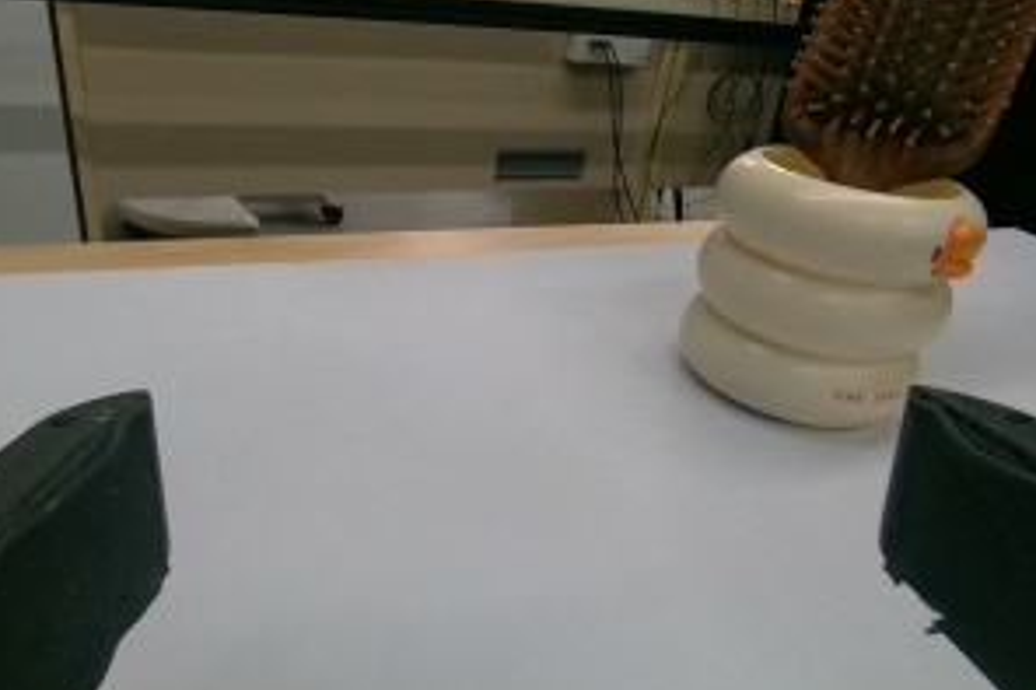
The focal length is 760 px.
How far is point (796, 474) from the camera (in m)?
0.29
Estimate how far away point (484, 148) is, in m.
1.57
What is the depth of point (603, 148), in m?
1.65
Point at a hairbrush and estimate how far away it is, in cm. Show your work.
Location: (929, 19)
Endpoints: (816, 8), (1012, 93)
Size in pixels = √((1012 - 816)² + (93 - 8)²) = 214 px
Actual size ≈ 8.3 cm
Depth = focal length · actual size / size in pixels = 760 · 8.3 / 214 = 29.5 cm
